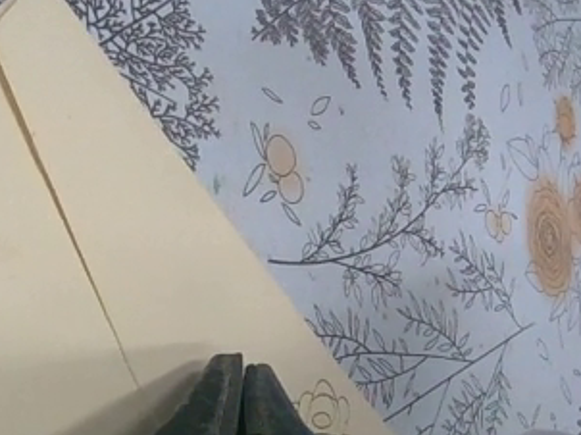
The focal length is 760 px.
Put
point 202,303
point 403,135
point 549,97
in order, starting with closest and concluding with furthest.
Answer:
point 202,303, point 403,135, point 549,97

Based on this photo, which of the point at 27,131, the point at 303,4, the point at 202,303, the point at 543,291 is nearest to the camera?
the point at 27,131

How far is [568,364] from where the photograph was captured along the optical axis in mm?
289

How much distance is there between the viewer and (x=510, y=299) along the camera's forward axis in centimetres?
25.9

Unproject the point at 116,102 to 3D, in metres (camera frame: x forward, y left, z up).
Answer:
(0.142, 0.033, 0.021)

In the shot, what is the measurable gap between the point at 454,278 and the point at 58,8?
143 millimetres

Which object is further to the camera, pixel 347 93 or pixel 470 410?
pixel 470 410

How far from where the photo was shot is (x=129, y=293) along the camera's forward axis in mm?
138

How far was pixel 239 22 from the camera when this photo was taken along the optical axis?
6.79 inches

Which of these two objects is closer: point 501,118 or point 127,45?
point 127,45

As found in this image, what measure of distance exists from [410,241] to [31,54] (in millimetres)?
121

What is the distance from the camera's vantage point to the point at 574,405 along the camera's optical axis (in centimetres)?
28.9

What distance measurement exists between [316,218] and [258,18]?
0.158ft

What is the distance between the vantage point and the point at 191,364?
0.147 meters

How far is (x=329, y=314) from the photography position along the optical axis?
182mm

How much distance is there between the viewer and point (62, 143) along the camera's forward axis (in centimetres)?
13.2

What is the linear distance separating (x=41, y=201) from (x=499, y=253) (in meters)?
0.172

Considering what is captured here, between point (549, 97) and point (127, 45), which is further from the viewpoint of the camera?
point (549, 97)

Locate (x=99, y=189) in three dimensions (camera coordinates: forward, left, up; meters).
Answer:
(0.136, 0.035, 0.005)

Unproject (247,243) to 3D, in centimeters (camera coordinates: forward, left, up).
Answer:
(16.3, 0.9, -0.6)

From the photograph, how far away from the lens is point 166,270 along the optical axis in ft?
0.477

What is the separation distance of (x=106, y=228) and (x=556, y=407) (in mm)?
203

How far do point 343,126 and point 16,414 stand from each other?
0.112 meters
